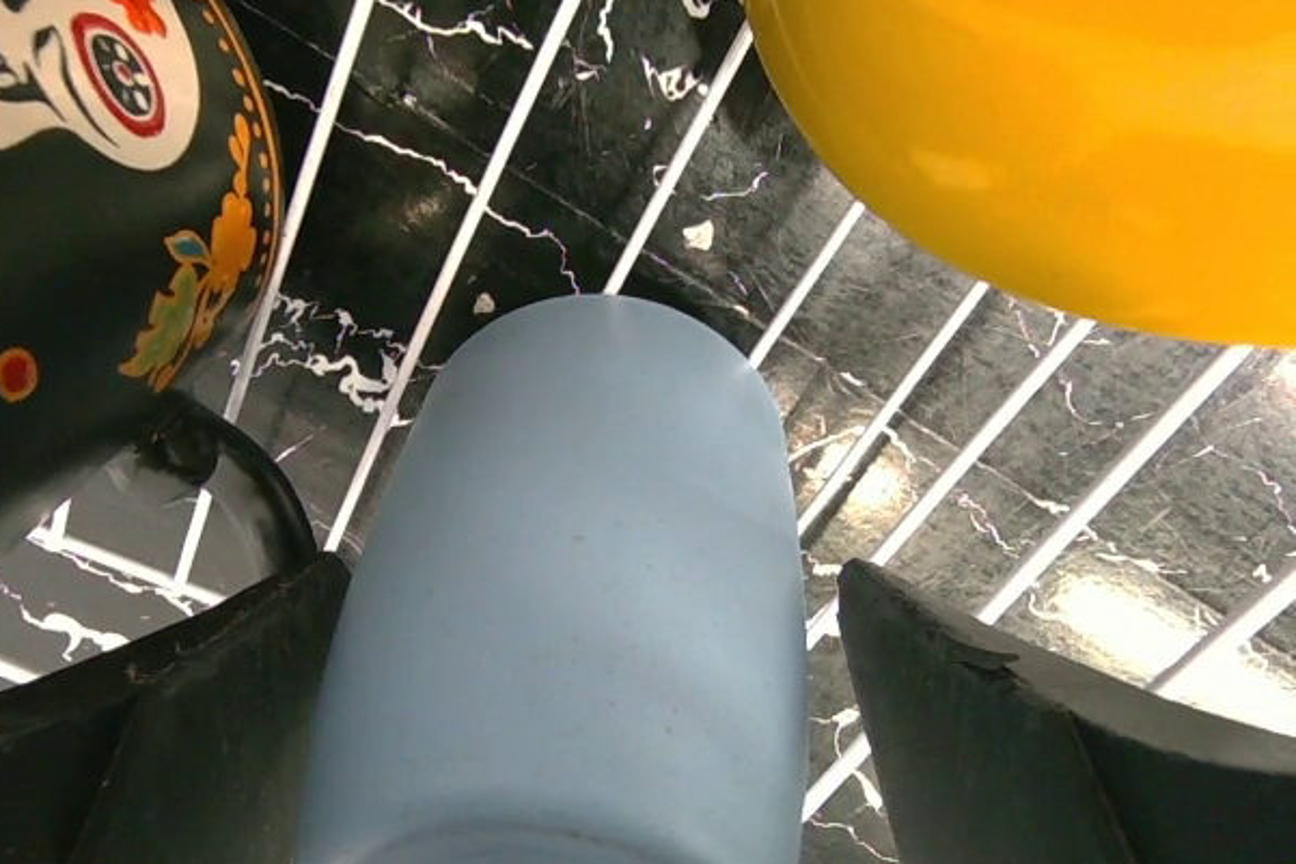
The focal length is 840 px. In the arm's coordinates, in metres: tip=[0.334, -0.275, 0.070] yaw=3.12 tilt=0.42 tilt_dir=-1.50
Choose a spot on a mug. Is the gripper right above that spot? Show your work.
Mug: pixel (100, 160)
Spot straight below the gripper: (598, 577)
Gap right in the picture ≈ -0.059 m
Gap up in the picture ≈ 0.072 m
Picture right, in the arm's axes = (cos(yaw), sin(yaw)) = (cos(3.12), sin(3.12)) = (-1.000, 0.022)
Picture up, in the arm's axes = (-sin(yaw), cos(yaw)) = (-0.022, -1.000)
Move = gap right * picture right + gap up * picture up = -0.059 * (-1.000, 0.022) + 0.072 * (-0.022, -1.000) = (0.057, -0.073) m
Goal = tip + move = (0.334, -0.275) + (0.057, -0.073) = (0.391, -0.348) m
Distance to move = sqrt(0.057^2 + (-0.073)^2) = 0.093 m
Lined up (within 0.02 m)? 0.093 >= 0.02, so no
